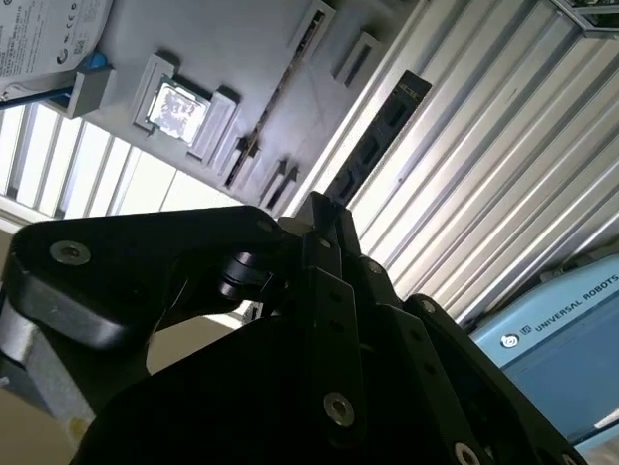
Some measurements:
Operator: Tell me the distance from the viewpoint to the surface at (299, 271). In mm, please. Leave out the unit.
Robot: 102
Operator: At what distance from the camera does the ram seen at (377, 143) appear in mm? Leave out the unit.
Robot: 140
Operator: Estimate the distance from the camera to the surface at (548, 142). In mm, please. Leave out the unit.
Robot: 306
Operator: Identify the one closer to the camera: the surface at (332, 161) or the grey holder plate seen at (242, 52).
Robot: grey holder plate seen at (242, 52)
